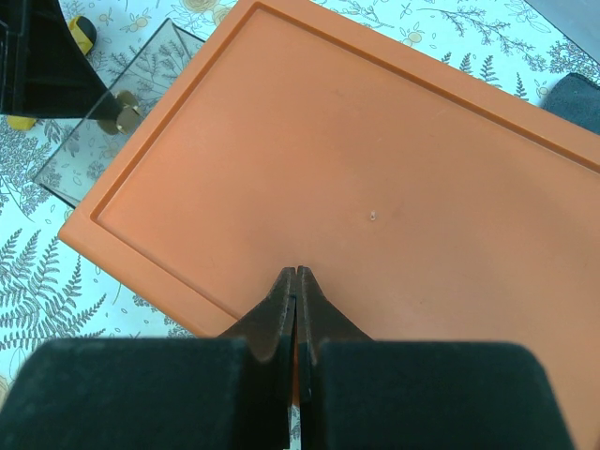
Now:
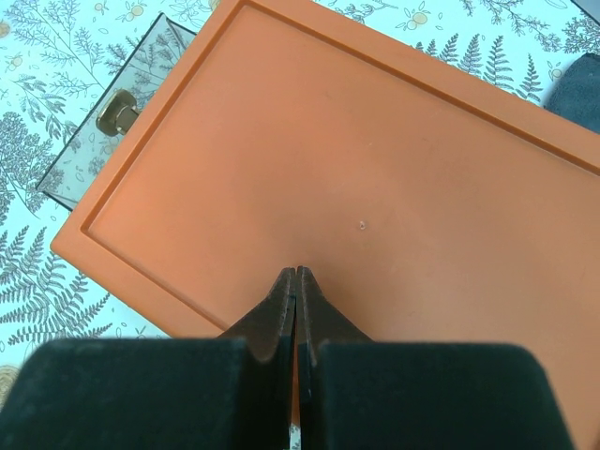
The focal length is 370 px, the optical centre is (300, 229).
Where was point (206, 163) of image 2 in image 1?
[219, 155]
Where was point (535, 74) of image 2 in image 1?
[524, 91]
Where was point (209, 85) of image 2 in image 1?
[222, 82]
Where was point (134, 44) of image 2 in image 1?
[136, 52]
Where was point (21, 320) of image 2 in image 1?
[8, 325]
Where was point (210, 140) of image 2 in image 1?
[223, 133]
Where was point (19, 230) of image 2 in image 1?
[11, 233]
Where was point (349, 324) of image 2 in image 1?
on the gripper
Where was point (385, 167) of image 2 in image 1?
[394, 161]
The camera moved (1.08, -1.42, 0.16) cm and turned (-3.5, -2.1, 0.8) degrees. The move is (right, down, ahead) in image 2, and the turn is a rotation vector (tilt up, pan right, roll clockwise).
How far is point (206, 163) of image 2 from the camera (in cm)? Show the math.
Match in image 1: (219, 155)
Lens distortion: small
Corrected for the turn = (219, 155) rotated by (3.5, 2.1, -0.8) degrees = (231, 133)
Disparity in y = 133 - 163 = -30 px
Pixels from centre = 133 - 229 = -96 px
Depth = (focal length × move down - pixels from centre × move ahead) / disparity = (370 × (-1.42) - (-96) × 0.16) / (-30) = (-525.4 - (-15.36)) / (-30) = -510.04 / (-30) = 17.0 cm
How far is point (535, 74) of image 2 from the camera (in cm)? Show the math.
Match in image 1: (524, 91)
Lens distortion: small
Corrected for the turn = (524, 91) rotated by (3.5, 2.1, -0.8) degrees = (547, 58)
Disparity in y = 58 - 74 = -16 px
Pixels from centre = 58 - 229 = -171 px
Depth = (focal length × move down - pixels from centre × move ahead) / disparity = (370 × (-1.42) - (-171) × 0.16) / (-16) = (-525.4 - (-27.36)) / (-16) = -498.04 / (-16) = 31.1 cm
